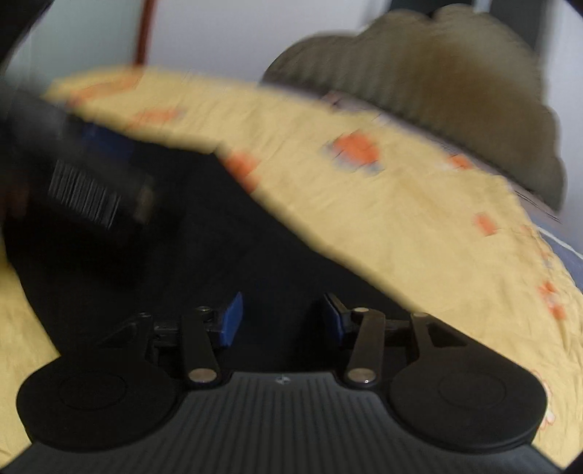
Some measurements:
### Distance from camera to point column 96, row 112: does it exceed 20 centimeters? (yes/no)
yes

